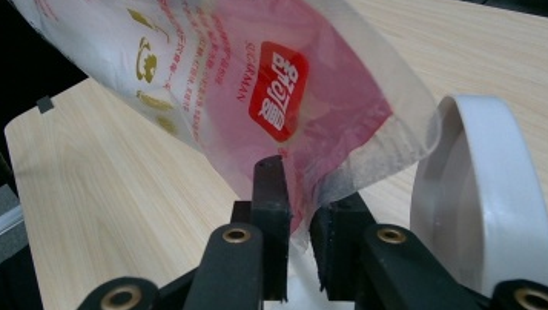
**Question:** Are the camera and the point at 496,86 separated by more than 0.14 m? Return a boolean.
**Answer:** True

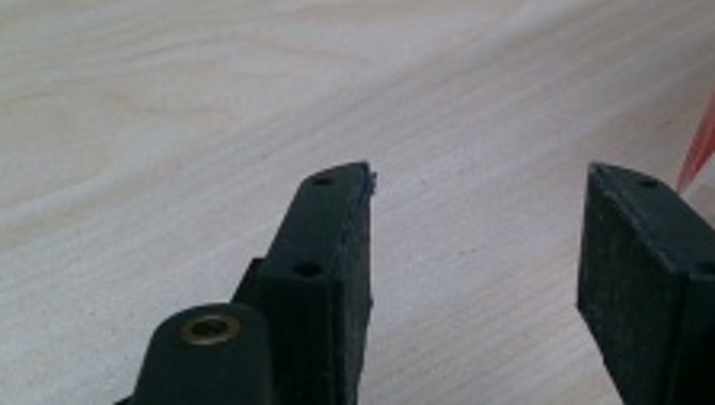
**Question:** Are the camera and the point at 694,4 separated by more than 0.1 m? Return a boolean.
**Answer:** True

